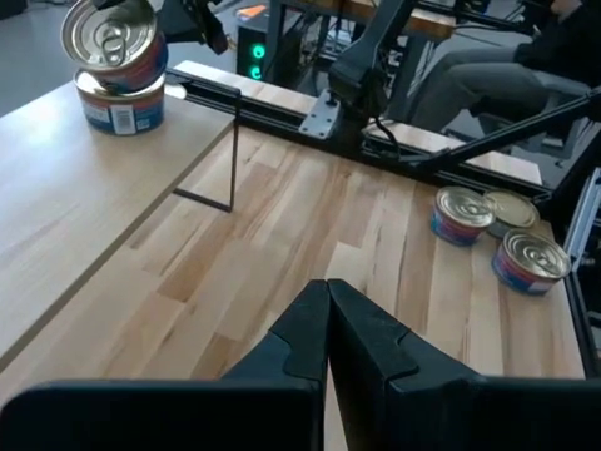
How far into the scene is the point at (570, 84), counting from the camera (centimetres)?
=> Approx. 165.4 cm.
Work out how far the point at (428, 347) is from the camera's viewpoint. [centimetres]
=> Approx. 6.9 cm.
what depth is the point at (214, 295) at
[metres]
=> Approx. 0.464 m.
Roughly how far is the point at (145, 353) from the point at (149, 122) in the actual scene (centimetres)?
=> Approx. 23.5 cm.
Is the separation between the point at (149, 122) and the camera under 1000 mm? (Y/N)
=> Y.
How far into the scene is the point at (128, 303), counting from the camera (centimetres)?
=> Approx. 43.8 cm.
